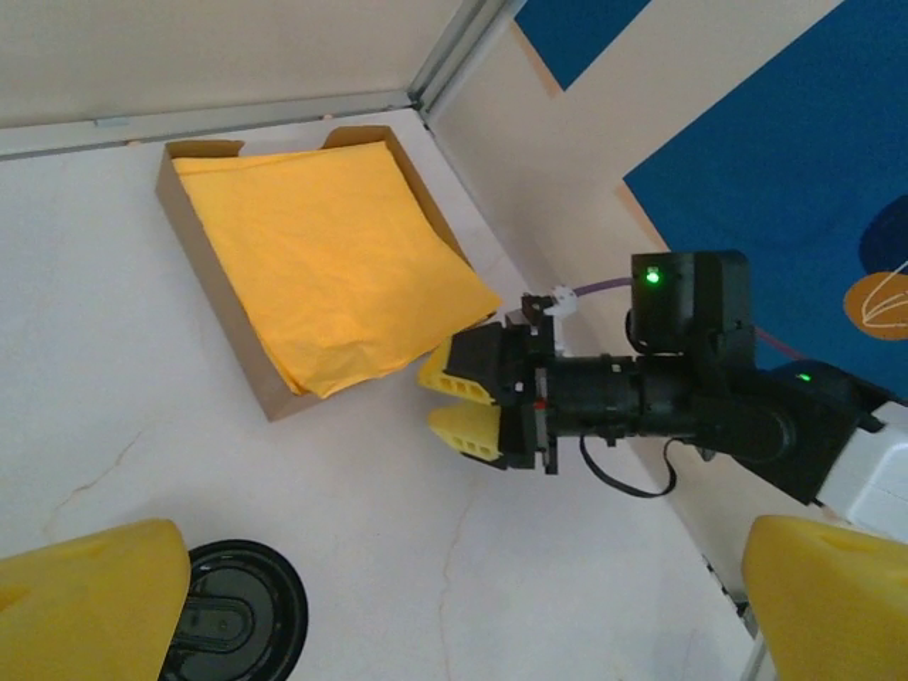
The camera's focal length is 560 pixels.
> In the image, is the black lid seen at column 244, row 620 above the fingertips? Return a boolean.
False
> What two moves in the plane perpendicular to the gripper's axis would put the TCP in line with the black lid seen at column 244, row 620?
12.5 cm left, 21.4 cm down
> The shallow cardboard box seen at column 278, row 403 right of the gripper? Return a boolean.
False
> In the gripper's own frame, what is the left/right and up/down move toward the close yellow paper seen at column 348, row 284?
9.0 cm left, 8.2 cm down
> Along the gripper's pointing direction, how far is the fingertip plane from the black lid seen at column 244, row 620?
Approximately 14.9 cm
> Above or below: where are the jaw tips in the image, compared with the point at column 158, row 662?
Above
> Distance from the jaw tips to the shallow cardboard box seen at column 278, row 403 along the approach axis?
Approximately 26.1 cm
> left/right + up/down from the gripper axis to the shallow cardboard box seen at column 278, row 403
12.6 cm left, 13.7 cm down
